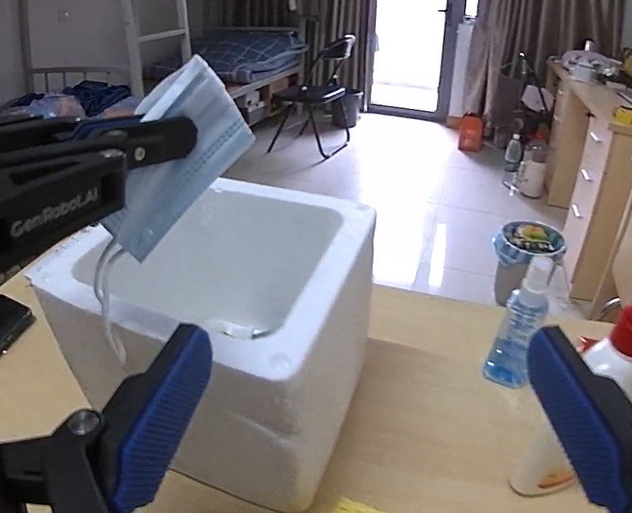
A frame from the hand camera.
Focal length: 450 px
I need to know: is the spot at pixel (x=574, y=322) nearer the camera than the spot at pixel (x=443, y=200) is?
A) Yes
B) No
Answer:
A)
How far from the spot at pixel (x=534, y=429) is the spot at pixel (x=208, y=304)?
A) 19 centimetres
B) 11 centimetres
C) 31 centimetres
D) 7 centimetres
Answer:
C)
Which is closest to the camera between the spot at pixel (x=534, y=429) and the spot at pixel (x=423, y=277)?
A) the spot at pixel (x=423, y=277)
B) the spot at pixel (x=534, y=429)
Answer:
B)
Less than 20 centimetres from the camera: is that where the spot at pixel (x=208, y=304) is?
A) Yes
B) No
Answer:
B)
Work out which of the spot at pixel (x=510, y=6) and the spot at pixel (x=348, y=289) is closer to the camera.
A) the spot at pixel (x=348, y=289)
B) the spot at pixel (x=510, y=6)
Answer:
A)
